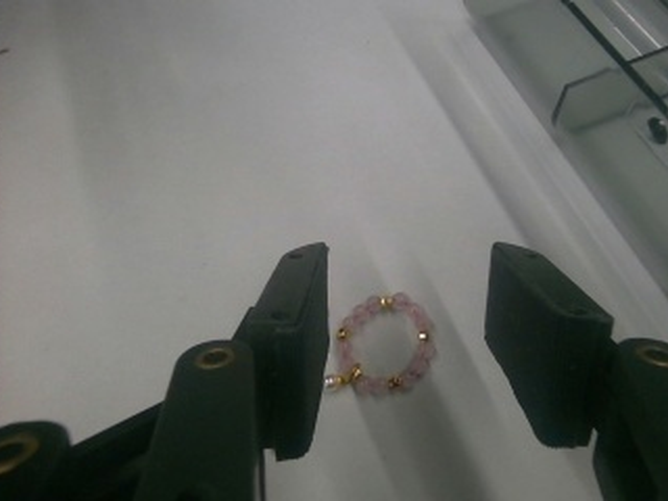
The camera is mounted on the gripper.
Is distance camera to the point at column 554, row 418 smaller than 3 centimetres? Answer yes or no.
no
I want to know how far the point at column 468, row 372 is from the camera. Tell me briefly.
Around 12 centimetres.
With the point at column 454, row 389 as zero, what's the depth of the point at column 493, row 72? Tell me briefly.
Roughly 4 centimetres farther from the camera.
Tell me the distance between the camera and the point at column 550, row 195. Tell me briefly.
Looks like 14 centimetres.
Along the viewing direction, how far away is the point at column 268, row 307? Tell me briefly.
Close to 8 centimetres.
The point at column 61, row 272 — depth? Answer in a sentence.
The camera is 15 centimetres from the point at column 61, row 272.
